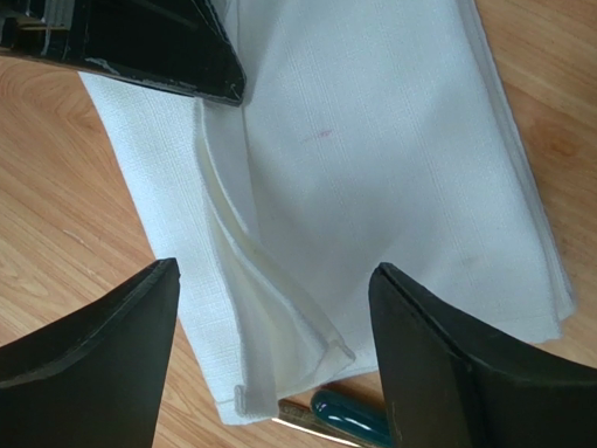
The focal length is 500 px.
- How much more remote from the camera is pixel <180, 147> than pixel <451, 9>, in inches? Digits only.
= 1.3
- camera to pixel <198, 253> distance pls
[inches] Digits only.
= 9.0
- Estimate the camera's range to pixel <473, 262>. [inches] Digits only.
= 8.1
- Please compute the straight-line distance between pixel <422, 116> and pixel <473, 262>. [inches] Digits only.
= 2.4
- Depth estimate for pixel <300, 27>, please. [inches] Digits only.
= 8.0
- distance pixel <300, 27> and pixel <402, 166>
[inches] Digits only.
= 2.8
- Would pixel <422, 116> be more than 10 inches from the camera in this shot?
= No
- How far away does pixel <402, 166> sit from the point where this was shot, in inches? Digits only.
= 8.1
